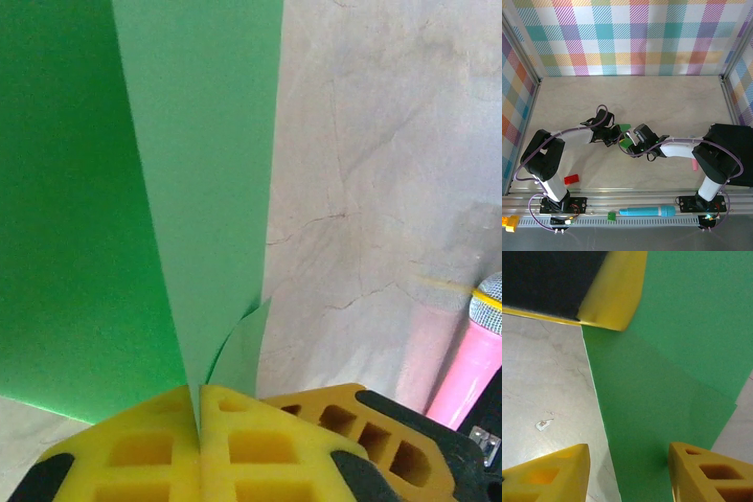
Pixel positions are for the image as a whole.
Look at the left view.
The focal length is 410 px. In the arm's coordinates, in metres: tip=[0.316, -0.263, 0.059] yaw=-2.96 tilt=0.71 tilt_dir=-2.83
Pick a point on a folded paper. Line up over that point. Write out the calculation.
Folded paper: pixel (54, 209)
Going straight down, the gripper lands at: (169, 383)
Error right in the picture ≈ -0.018 m
Error up in the picture ≈ 0.045 m
Picture right, in the arm's axes = (cos(yaw), sin(yaw)) = (cos(-2.96), sin(-2.96)) = (-0.984, -0.181)
Picture up, in the arm's axes = (-sin(yaw), cos(yaw)) = (0.181, -0.984)
Move = error right * picture right + error up * picture up = -0.018 * (-0.984, -0.181) + 0.045 * (0.181, -0.984) = (0.026, -0.041) m
Target = tip + move = (0.316, -0.263) + (0.026, -0.041) = (0.342, -0.304) m
Distance to move = sqrt(0.026^2 + (-0.041)^2) = 0.049 m
Lined up already (within 0.02 m)? 0.049 >= 0.02, so no
